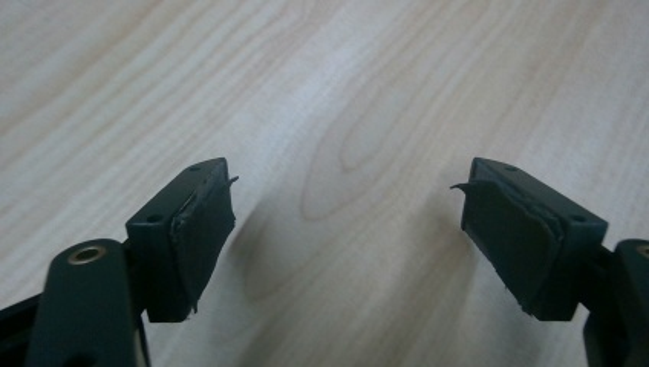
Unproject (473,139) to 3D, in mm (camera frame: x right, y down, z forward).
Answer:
(54, -15, 118)

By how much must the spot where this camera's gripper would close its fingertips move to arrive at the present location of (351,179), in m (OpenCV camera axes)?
(-0.001, -0.008, 0.000)

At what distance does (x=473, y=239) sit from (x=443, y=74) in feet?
0.21

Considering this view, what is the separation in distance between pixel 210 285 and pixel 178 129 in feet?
0.19

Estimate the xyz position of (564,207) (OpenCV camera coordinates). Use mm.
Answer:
(50, 5, 68)

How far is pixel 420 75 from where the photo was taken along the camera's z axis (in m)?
0.13

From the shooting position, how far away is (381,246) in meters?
0.10

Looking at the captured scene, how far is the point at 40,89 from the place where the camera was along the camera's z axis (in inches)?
4.98

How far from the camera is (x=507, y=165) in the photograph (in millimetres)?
87

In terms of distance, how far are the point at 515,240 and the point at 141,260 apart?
0.264 feet

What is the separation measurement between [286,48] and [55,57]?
93 millimetres

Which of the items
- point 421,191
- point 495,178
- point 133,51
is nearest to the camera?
point 495,178

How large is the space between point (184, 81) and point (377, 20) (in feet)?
0.27

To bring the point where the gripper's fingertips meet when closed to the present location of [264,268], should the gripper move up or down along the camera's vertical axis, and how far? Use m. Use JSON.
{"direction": "down", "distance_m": 0.020}

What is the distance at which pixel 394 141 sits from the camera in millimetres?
118

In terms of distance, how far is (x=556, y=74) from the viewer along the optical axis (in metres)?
0.13

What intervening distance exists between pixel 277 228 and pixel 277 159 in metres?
0.02

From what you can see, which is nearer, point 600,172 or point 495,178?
point 495,178

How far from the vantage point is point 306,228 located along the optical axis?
10.6 centimetres

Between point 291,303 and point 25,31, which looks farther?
point 25,31

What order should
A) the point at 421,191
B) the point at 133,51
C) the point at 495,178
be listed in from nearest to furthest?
the point at 495,178 → the point at 421,191 → the point at 133,51

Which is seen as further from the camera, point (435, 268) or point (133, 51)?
point (133, 51)

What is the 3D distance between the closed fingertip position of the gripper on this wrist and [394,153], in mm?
22

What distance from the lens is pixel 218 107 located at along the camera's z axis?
12.3 centimetres

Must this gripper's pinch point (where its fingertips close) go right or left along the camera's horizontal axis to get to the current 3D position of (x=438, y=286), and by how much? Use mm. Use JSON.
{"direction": "right", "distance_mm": 24}

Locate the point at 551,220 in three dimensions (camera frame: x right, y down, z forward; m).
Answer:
(0.046, 0.008, 0.066)

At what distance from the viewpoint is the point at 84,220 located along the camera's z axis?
0.11m
